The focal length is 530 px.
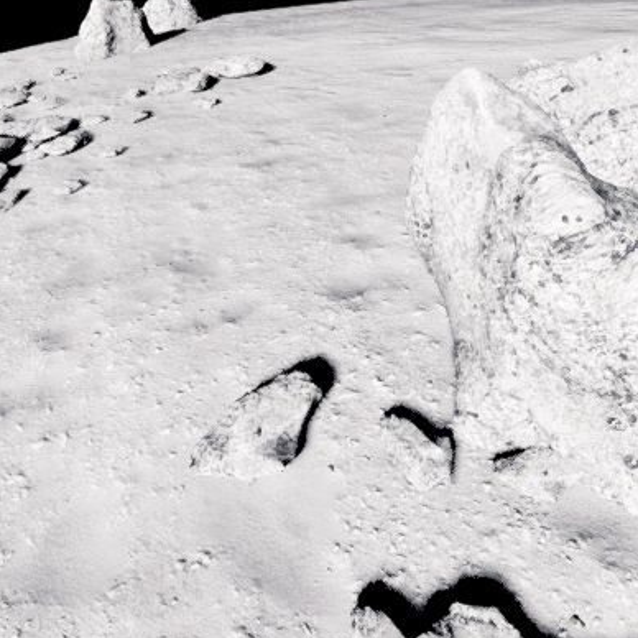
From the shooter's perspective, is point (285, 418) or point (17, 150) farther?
point (17, 150)

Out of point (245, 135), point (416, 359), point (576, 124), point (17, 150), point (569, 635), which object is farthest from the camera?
point (17, 150)

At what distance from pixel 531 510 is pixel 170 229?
20.0 feet

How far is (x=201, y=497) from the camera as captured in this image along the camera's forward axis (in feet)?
14.9

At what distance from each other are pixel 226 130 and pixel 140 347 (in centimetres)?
685

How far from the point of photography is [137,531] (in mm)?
4357

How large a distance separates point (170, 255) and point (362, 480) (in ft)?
14.5

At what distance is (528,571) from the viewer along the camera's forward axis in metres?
4.01

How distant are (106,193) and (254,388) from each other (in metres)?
6.00

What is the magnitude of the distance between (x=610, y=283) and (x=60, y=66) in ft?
77.2

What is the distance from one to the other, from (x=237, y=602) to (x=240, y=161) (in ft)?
25.3

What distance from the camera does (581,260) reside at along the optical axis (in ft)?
11.8

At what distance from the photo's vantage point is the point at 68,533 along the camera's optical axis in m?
4.37

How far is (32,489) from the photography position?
470 cm

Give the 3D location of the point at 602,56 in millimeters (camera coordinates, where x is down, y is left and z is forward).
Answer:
(-3197, -3373, 6632)

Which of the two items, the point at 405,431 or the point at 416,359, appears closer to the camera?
the point at 405,431

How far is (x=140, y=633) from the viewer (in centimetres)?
381

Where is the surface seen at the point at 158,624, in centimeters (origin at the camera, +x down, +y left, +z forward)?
(218, 118, 385)

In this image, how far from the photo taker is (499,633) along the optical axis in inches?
141

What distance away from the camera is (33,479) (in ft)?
15.7

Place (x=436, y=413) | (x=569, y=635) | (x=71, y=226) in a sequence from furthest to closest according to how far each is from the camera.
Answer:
(x=71, y=226) > (x=436, y=413) > (x=569, y=635)

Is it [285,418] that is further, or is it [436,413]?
[436,413]

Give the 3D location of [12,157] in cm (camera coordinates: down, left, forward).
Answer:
(-392, 741, 1156)
